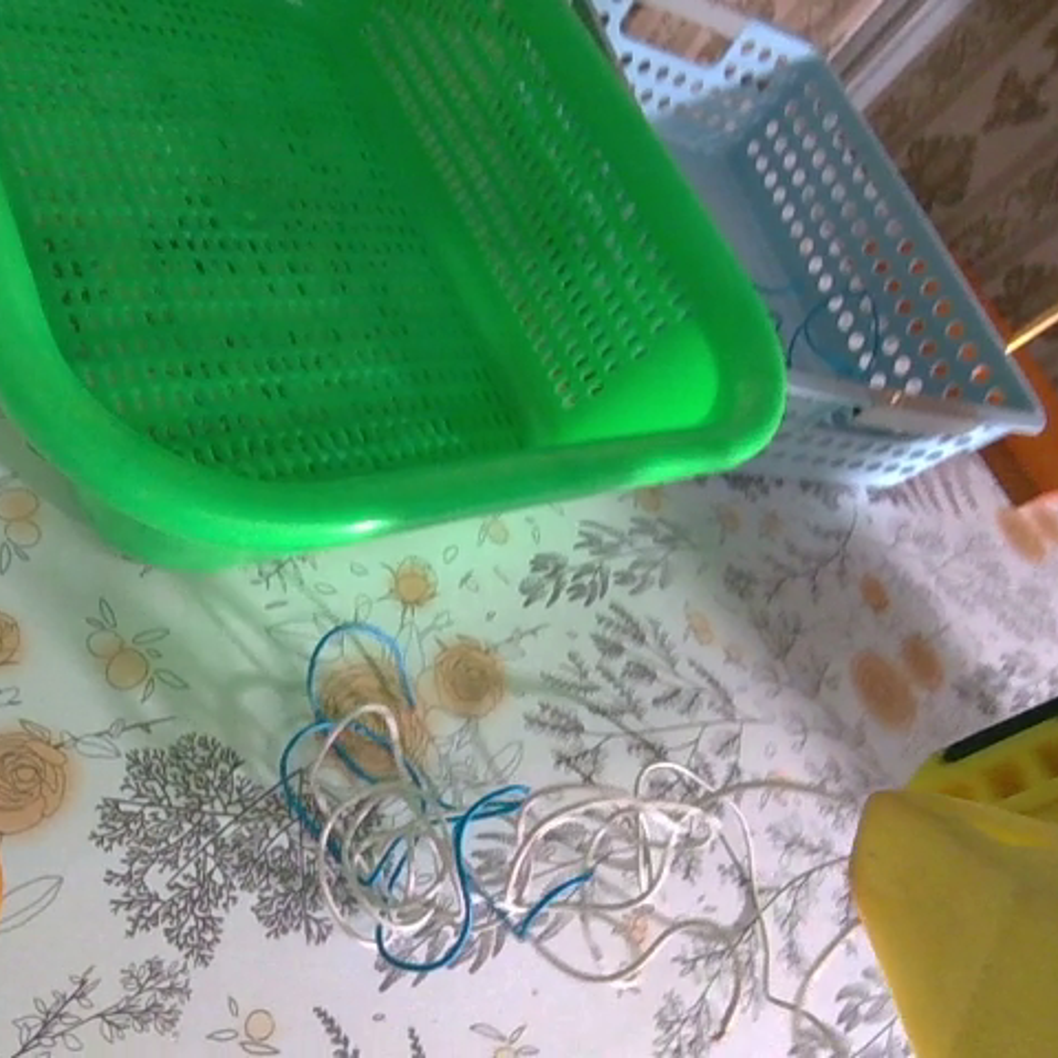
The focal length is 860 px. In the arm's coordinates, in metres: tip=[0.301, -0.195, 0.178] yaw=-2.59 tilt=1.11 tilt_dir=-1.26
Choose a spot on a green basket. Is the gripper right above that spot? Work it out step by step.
Green basket: at (322, 274)
Where the gripper would land: (143, 996)
Gap right in the picture ≈ 0.027 m
Gap up in the picture ≈ 0.267 m
Picture right, in the arm's axes = (cos(yaw), sin(yaw)) = (cos(-2.59), sin(-2.59)) = (-0.852, -0.524)
Picture up, in the arm's axes = (-sin(yaw), cos(yaw)) = (0.524, -0.852)
Move = gap right * picture right + gap up * picture up = 0.027 * (-0.852, -0.524) + 0.267 * (0.524, -0.852) = (0.117, -0.242) m
Goal = tip + move = (0.301, -0.195) + (0.117, -0.242) = (0.418, -0.437) m
Distance to move = sqrt(0.117^2 + (-0.242)^2) = 0.269 m
Lined up (within 0.02 m)? 0.269 >= 0.02, so no
